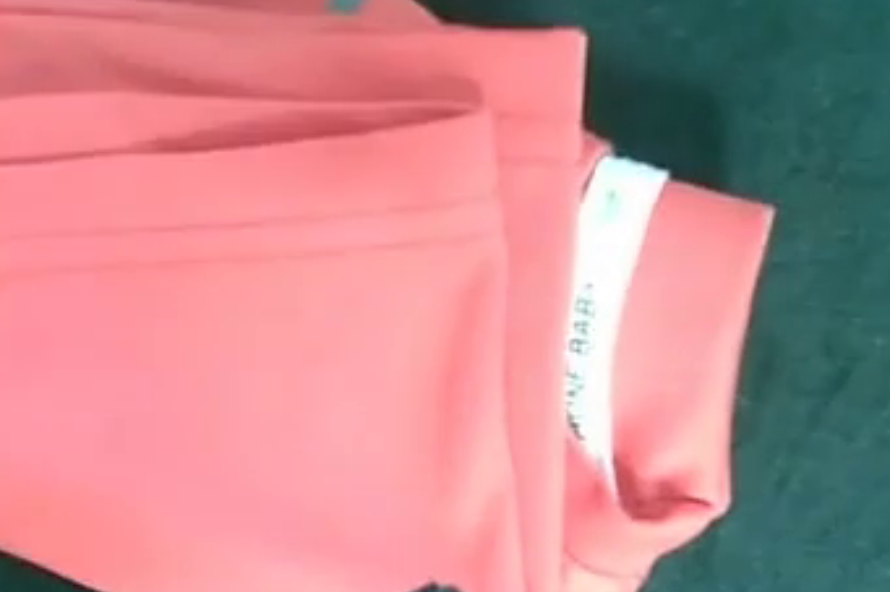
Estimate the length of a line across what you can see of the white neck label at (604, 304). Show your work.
Actual size ≈ 4.4 cm
Endpoints: (581, 446), (628, 161)
Size in the image = √((628 − 581)² + (446 − 161)²) = 289 px
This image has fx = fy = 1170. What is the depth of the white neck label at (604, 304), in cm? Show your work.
Depth = focal length × actual size ÷ size in the image = 1170 × 4.4 ÷ 289 = 17.8 cm
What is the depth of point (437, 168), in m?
0.17
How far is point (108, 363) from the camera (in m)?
0.17
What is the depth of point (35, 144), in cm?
16.8
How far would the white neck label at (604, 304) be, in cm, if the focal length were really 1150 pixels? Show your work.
Depth = focal length × actual size ÷ size in the image = 1150 × 4.4 ÷ 289 = 17.5 cm
